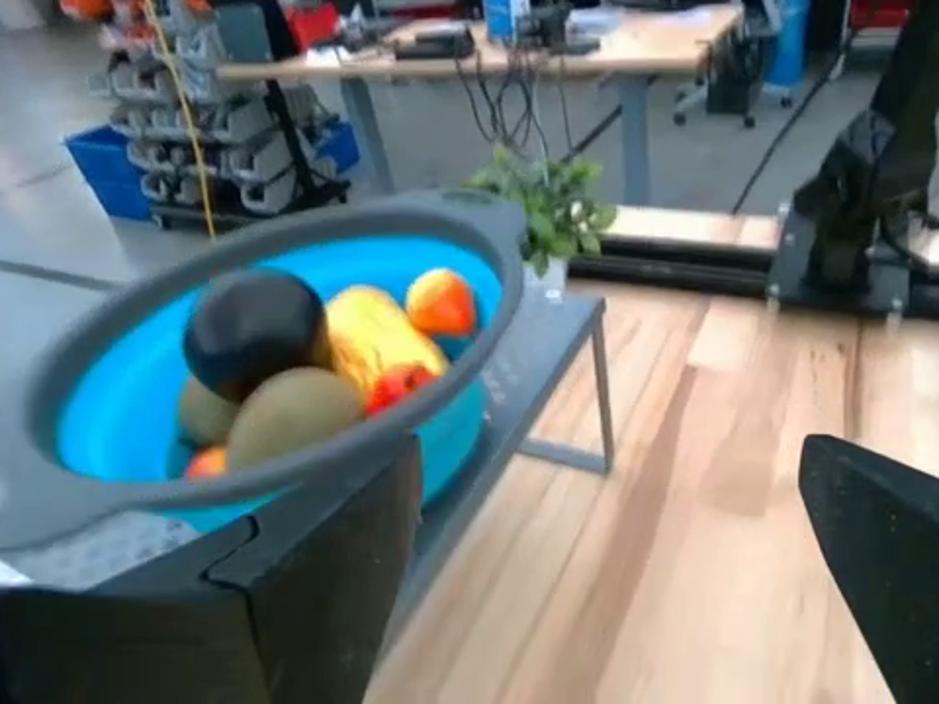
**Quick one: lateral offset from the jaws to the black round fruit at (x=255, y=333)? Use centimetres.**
left by 12.6 centimetres

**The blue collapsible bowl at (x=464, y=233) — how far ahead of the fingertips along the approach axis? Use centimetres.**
about 20.9 centimetres

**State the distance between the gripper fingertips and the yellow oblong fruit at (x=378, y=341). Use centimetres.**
about 19.4 centimetres

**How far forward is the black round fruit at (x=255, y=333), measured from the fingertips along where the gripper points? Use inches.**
about 5.2 inches

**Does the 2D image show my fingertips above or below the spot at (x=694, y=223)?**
below

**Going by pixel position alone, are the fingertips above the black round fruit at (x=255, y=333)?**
no

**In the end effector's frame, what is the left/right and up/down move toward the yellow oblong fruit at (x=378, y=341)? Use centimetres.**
left by 9.0 centimetres / down by 3.3 centimetres

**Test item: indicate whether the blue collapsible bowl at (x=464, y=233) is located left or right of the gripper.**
left

